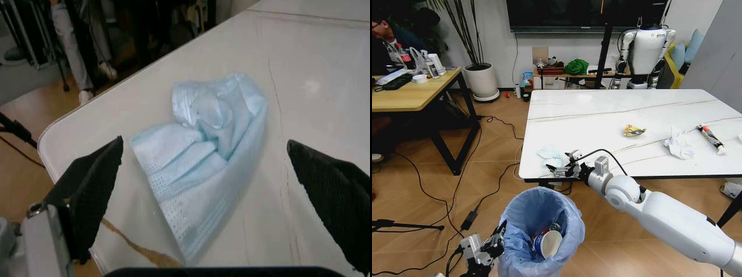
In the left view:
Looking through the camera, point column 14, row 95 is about 190.1 cm away.
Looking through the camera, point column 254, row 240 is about 10.4 cm away.
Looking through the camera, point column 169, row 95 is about 21.0 cm away.
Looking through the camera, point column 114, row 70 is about 183.6 cm away.
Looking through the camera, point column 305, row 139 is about 15.2 cm away.
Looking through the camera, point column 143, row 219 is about 12.0 cm away.
